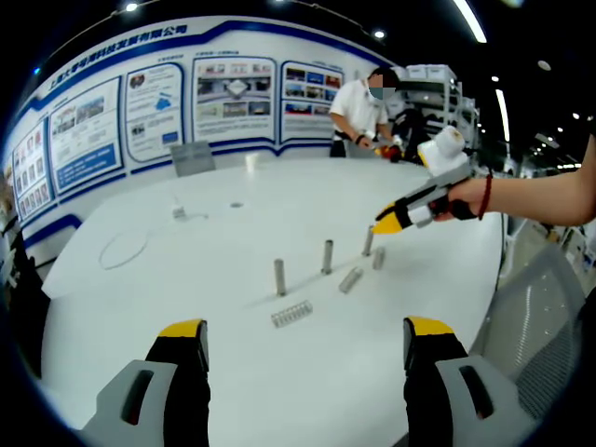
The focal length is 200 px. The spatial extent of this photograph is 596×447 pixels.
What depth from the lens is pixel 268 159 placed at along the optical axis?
7.571 ft

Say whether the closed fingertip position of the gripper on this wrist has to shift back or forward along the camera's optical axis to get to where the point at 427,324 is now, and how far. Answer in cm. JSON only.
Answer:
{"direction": "back", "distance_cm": 3.2}

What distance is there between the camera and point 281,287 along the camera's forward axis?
0.26 meters

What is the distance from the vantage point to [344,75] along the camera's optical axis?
2159mm

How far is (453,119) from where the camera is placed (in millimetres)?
2088

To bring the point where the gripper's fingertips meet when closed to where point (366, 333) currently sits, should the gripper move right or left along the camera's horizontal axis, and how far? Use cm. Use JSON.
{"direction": "right", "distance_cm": 7.4}

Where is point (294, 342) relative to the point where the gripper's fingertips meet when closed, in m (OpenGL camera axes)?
(-0.013, -0.072, -0.085)

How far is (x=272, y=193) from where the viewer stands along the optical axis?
635 millimetres

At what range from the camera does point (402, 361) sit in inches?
6.54

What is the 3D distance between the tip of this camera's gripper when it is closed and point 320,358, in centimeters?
10.6

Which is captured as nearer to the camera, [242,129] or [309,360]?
[309,360]

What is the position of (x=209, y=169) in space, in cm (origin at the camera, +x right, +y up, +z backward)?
(-92.2, 58.5, -172.6)

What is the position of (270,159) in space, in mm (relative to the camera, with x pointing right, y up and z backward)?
(-400, 850, -2318)

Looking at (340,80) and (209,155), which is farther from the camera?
(340,80)

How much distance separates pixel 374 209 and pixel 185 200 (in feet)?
2.00

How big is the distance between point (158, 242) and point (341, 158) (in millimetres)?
1282

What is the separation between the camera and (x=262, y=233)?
0.41m

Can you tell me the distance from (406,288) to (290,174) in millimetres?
716

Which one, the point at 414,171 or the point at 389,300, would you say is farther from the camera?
the point at 414,171

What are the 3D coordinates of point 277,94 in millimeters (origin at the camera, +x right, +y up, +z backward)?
(-294, 1575, -1927)

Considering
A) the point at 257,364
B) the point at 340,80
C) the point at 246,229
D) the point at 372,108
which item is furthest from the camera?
the point at 340,80

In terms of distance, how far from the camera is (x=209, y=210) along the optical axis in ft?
1.67

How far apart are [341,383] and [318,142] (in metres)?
2.73

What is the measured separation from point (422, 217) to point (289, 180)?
0.61m

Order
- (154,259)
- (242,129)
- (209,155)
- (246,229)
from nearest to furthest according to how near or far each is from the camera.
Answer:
(154,259) < (246,229) < (209,155) < (242,129)

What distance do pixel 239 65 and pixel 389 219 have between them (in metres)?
2.31

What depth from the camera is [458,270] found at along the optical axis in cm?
29.8
